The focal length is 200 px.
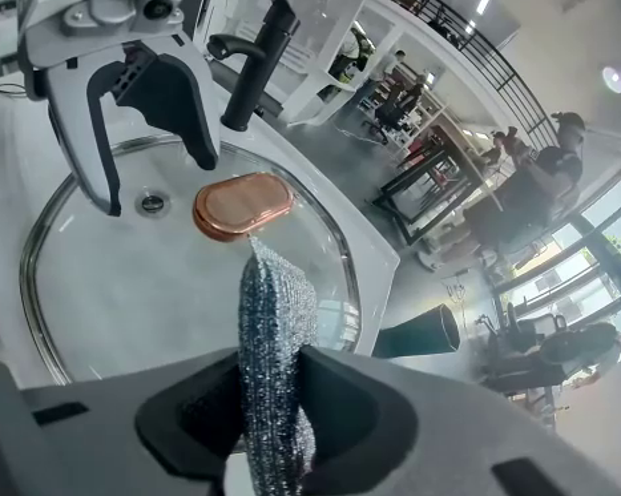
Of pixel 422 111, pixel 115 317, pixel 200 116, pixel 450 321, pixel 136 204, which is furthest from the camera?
pixel 422 111

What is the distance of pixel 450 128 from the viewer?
4111 mm

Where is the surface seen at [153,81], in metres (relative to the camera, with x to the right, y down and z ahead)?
(-0.115, -0.130, 0.096)

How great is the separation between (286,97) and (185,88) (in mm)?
637

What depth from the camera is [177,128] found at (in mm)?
128

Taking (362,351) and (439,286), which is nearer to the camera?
(362,351)

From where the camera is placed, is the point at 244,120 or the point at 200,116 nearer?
the point at 200,116

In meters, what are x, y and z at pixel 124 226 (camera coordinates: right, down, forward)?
(-0.259, -0.030, 0.207)

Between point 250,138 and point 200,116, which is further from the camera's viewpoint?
point 250,138

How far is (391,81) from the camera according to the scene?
3.783m

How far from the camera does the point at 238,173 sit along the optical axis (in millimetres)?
243

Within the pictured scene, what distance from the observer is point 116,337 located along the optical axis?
0.480 feet

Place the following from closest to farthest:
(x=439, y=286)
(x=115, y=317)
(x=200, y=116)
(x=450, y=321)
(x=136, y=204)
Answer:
(x=200, y=116), (x=115, y=317), (x=136, y=204), (x=450, y=321), (x=439, y=286)

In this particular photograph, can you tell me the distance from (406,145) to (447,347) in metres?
5.172

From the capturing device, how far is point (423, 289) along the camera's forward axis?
5.082ft

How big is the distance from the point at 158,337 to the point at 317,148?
190.1 centimetres

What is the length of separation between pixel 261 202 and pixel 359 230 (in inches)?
9.09

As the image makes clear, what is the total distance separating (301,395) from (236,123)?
1.106ft

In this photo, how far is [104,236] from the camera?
7.18 inches

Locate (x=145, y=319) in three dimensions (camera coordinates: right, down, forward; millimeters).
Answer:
(-187, 85, 175)

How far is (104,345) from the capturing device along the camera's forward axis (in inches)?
5.35

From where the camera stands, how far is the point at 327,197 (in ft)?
1.037

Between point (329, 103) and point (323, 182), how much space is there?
711 millimetres
